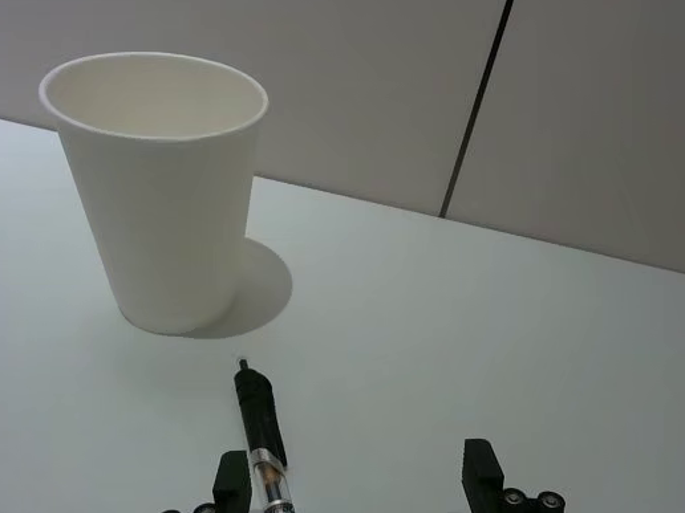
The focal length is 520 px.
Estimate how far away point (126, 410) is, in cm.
24.2
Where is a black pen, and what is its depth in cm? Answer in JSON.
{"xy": [255, 393], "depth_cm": 24.6}
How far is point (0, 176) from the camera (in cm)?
35.6
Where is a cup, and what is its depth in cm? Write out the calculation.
Position in the image: (157, 127)
Edges: (136, 52), (230, 304)
Size in pixels = √((230 − 136)² + (304 − 52)²) = 269 px
True size ≈ 13.0 cm
Depth = focal length × true size / size in pixels = 520 × 13.0 / 269 = 25.1 cm
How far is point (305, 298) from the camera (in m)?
0.31
